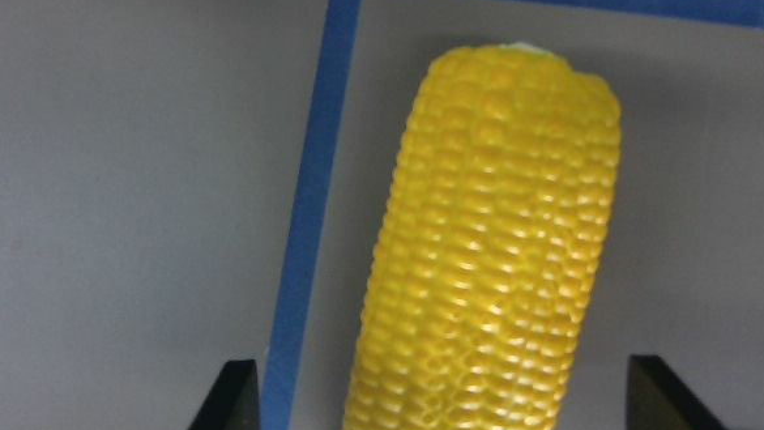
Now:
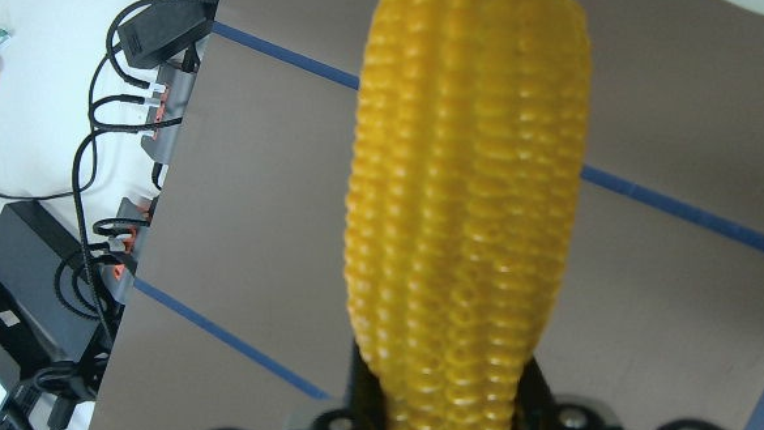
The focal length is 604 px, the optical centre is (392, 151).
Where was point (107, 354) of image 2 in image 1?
out of view
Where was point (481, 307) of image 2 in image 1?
moved
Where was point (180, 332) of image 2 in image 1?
out of view
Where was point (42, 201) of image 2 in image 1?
out of view
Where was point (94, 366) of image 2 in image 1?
out of view
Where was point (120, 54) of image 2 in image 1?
out of view
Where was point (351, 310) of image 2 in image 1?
moved
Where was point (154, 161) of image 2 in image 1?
out of view
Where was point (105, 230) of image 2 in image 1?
out of view
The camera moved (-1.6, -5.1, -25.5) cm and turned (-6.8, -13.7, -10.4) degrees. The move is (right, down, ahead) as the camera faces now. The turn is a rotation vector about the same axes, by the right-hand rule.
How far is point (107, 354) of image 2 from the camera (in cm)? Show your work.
Same point in image 1: out of view, so can't triangulate
Depth ≈ 61.2 cm
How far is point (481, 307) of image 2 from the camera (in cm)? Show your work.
Same point in image 1: it moved, so can't triangulate
Depth ≈ 13.1 cm
